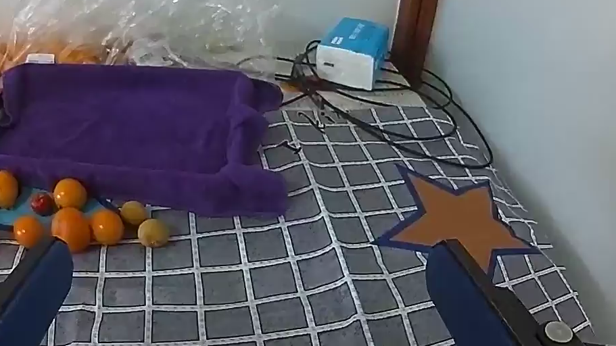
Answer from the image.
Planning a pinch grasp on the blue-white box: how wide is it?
0.097 m.
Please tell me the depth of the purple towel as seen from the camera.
0.490 m.
